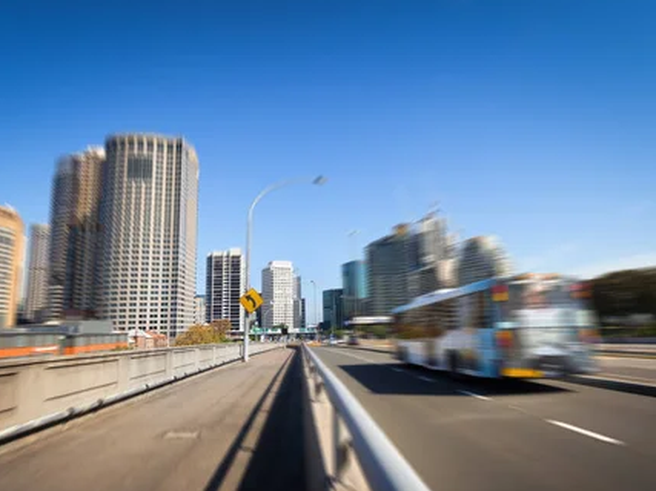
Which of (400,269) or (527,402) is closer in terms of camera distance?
(527,402)

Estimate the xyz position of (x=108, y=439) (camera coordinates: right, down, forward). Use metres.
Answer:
(-3.66, 3.26, 7.33)

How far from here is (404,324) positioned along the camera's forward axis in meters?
21.4

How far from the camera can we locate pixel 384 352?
142 feet

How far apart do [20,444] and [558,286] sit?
11.9m

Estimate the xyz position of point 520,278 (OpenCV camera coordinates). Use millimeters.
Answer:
(4985, 878, 11461)

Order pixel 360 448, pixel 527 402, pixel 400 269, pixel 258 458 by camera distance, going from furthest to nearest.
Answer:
pixel 400 269, pixel 527 402, pixel 258 458, pixel 360 448

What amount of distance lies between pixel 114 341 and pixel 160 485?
156ft

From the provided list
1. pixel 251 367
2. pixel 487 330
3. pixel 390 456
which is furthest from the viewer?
pixel 251 367

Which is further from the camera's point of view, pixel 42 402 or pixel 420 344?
pixel 420 344

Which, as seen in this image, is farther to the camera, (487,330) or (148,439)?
(487,330)

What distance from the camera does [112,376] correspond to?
11138 millimetres

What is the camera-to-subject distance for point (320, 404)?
7762 millimetres

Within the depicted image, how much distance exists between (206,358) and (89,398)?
1325cm

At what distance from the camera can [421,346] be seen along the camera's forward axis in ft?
60.3

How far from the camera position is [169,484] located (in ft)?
16.6

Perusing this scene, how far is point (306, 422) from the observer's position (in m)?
8.02

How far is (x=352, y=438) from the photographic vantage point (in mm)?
2909

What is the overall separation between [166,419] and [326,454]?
559 cm

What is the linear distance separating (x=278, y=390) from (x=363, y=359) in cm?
1639

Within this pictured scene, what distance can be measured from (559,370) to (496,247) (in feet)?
116

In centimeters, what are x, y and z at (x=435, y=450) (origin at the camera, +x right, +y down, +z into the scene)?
(151, 288, 611)

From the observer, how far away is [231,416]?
943cm
